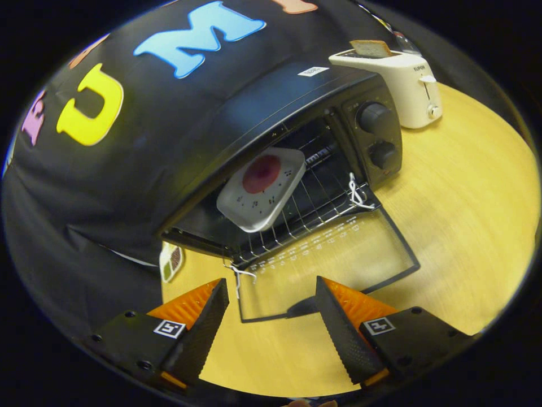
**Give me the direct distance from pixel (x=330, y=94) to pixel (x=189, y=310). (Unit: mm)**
198 millimetres

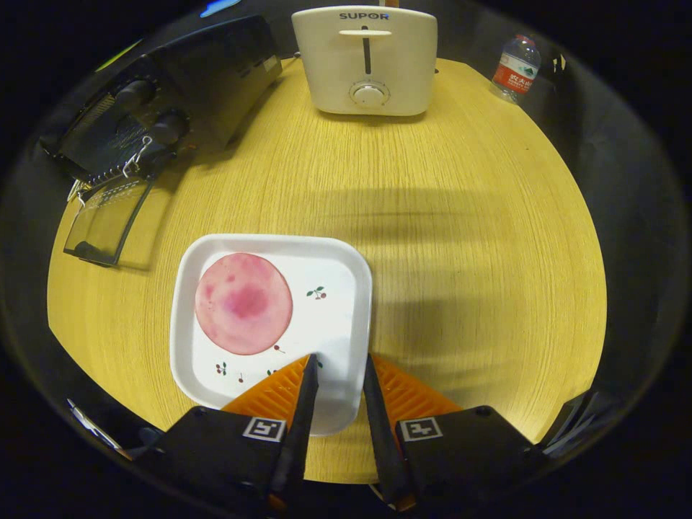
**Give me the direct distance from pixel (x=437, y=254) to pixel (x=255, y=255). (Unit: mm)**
130 millimetres

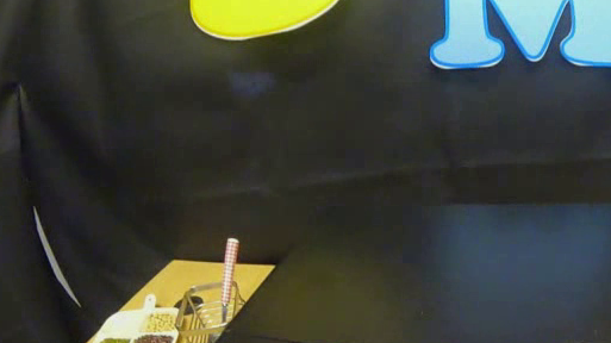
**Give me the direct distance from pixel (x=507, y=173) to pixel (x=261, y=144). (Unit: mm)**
380 millimetres

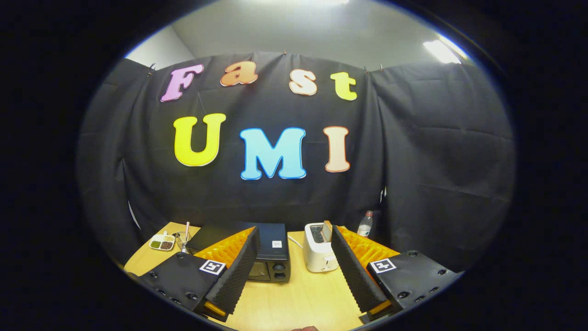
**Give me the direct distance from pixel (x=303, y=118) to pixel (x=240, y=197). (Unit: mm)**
478 millimetres

